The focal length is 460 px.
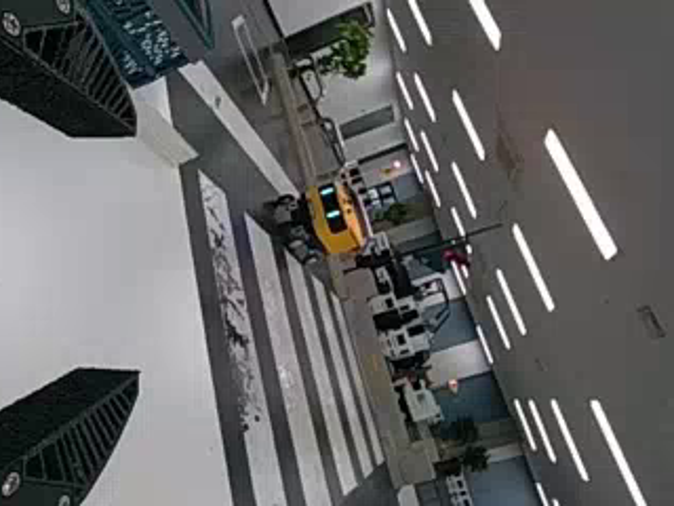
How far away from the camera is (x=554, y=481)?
10.22 metres

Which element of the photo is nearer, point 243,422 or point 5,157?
point 5,157

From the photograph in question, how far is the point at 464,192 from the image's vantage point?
373.52 inches

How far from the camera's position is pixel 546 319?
6.71 metres

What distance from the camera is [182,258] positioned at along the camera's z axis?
2.218 ft

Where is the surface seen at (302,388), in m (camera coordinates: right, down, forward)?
(-0.278, 1.067, 3.585)

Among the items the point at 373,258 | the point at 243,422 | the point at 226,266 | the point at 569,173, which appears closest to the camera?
the point at 243,422

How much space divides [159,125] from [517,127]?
522.8cm

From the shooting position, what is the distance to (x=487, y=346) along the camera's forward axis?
543.37 inches

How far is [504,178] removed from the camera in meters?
6.40

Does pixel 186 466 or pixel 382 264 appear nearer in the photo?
pixel 186 466

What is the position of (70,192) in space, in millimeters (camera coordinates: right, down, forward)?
(-289, -65, 474)

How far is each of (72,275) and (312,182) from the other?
711.0 centimetres

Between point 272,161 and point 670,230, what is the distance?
379.5 cm

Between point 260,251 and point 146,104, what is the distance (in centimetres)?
306.8

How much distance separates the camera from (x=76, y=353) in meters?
0.41

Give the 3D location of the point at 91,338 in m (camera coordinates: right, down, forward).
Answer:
(-0.241, 0.084, 0.432)

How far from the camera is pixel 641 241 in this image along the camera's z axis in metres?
3.43

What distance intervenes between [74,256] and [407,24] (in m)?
10.18

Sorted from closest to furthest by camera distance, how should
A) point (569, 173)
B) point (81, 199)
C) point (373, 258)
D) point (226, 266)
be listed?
point (81, 199), point (226, 266), point (569, 173), point (373, 258)

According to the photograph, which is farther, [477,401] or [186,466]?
[477,401]

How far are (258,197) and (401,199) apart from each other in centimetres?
1325.9

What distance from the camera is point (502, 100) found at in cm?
540.6
